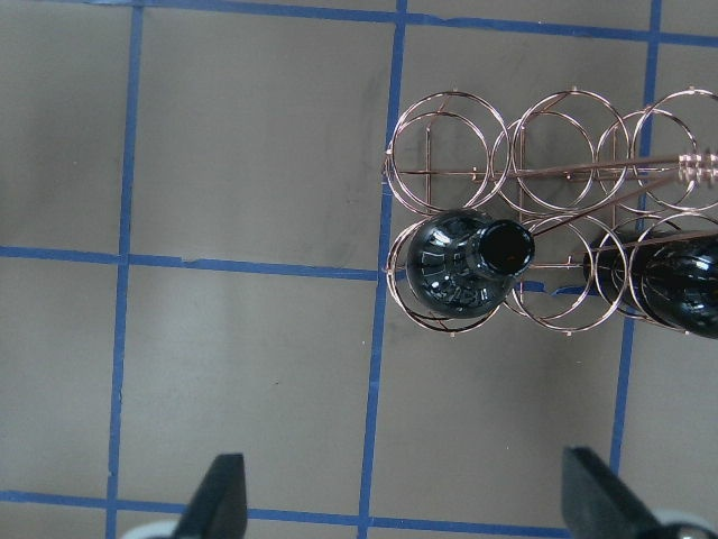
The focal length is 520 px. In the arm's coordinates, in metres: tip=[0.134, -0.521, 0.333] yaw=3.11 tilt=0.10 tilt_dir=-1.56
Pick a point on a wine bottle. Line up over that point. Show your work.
Wine bottle: pixel (467, 257)
Spot straight below the gripper: (377, 331)
Offset right in the picture ~ 0.042 m
Offset up in the picture ~ 0.064 m
Picture right, in the arm's axes = (cos(yaw), sin(yaw)) = (cos(3.11), sin(3.11)) = (-1.000, 0.032)
Picture up, in the arm's axes = (-sin(yaw), cos(yaw)) = (-0.032, -1.000)
Move = offset right * picture right + offset up * picture up = 0.042 * (-1.000, 0.032) + 0.064 * (-0.032, -1.000) = (-0.044, -0.063) m
Target = tip + move = (0.134, -0.521) + (-0.044, -0.063) = (0.090, -0.584) m
Distance to move = sqrt((-0.044)**2 + (-0.063)**2) = 0.077 m
Lined up before the move (within 0.02 m)? 0.077 >= 0.02, so no
